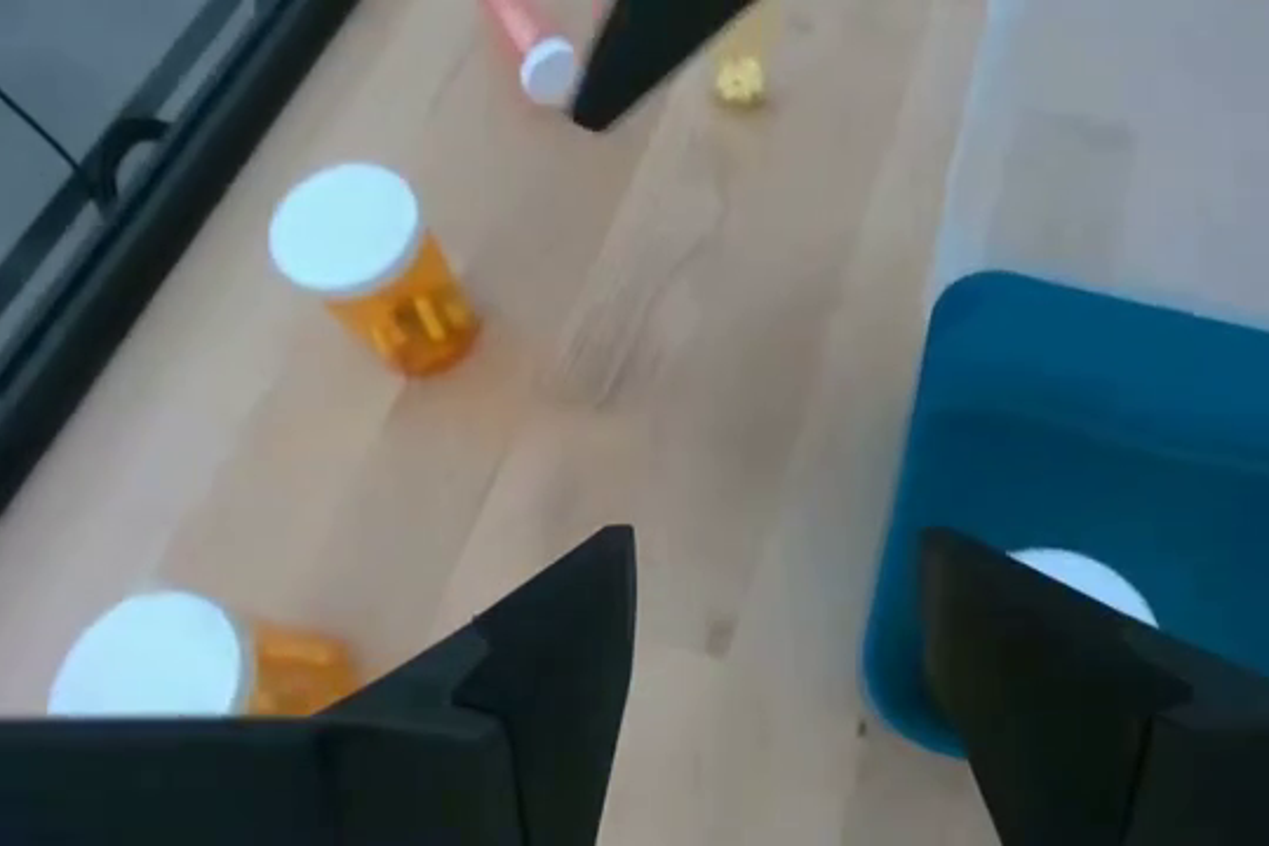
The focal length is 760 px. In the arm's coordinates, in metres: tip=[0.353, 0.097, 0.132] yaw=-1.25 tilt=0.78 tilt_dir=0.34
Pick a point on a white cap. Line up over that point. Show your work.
White cap: pixel (158, 661)
Spot straight below the gripper: (755, 677)
Offset right in the image ≈ -0.142 m
Offset up in the image ≈ -0.003 m
Image right, in the arm's axes = (cos(yaw), sin(yaw)) = (cos(-1.25), sin(-1.25)) = (0.315, -0.949)
Image up, in the arm's axes = (-sin(yaw), cos(yaw)) = (0.949, 0.315)
Move = offset right × image right + offset up × image up = -0.142 × (0.315, -0.949) + (-0.003) × (0.949, 0.315) = (-0.048, 0.134) m
New position = tip + move = (0.353, 0.097) + (-0.048, 0.134) = (0.305, 0.231) m
Length of the move = √((-0.048)² + 0.134²) = 0.142 m
Already lined up (within 0.02 m)? 0.142 ≥ 0.02, so no
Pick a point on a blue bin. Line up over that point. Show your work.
Blue bin: pixel (1218, 454)
Spot straight below the gripper: (755, 677)
Offset right in the image ≈ 0.156 m
Offset up in the image ≈ 0.068 m
Image right, in the arm's axes = (cos(yaw), sin(yaw)) = (cos(-1.25), sin(-1.25)) = (0.315, -0.949)
Image up, in the arm's axes = (-sin(yaw), cos(yaw)) = (0.949, 0.315)
Move = offset right × image right + offset up × image up = 0.156 × (0.315, -0.949) + 0.068 × (0.949, 0.315) = (0.114, -0.127) m
New position = tip + move = (0.353, 0.097) + (0.114, -0.127) = (0.467, -0.030) m
Length of the move = √(0.114² + (-0.127)²) = 0.171 m
Already lined up (within 0.02 m)? 0.171 ≥ 0.02, so no
